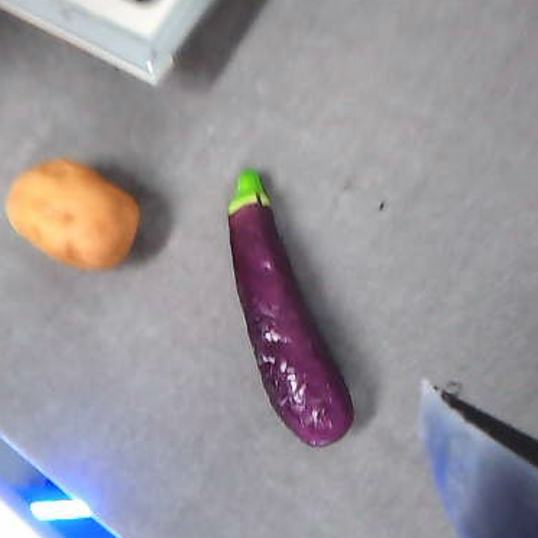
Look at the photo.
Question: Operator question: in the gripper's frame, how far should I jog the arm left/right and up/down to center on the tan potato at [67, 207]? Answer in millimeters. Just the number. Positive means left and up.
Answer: [+82, -30]

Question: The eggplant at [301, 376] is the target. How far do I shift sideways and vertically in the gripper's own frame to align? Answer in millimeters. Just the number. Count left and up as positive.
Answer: [-52, -104]

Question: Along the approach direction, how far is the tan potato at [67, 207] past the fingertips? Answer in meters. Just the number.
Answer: 0.26

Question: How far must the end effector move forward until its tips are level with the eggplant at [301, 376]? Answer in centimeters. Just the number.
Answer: 19

